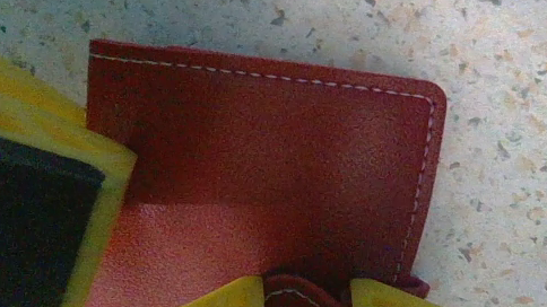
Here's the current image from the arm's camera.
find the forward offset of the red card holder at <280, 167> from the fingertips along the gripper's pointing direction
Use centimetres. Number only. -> 0.8
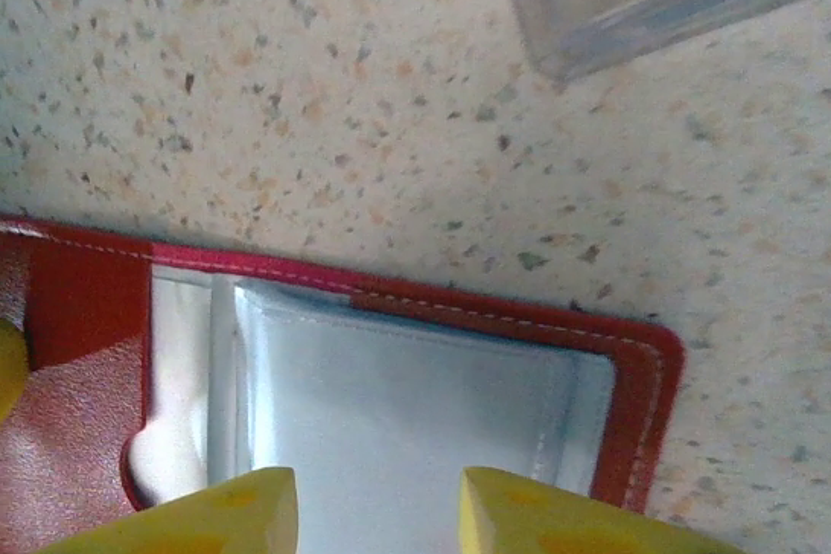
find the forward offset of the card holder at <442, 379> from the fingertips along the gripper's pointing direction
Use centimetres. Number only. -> 2.4
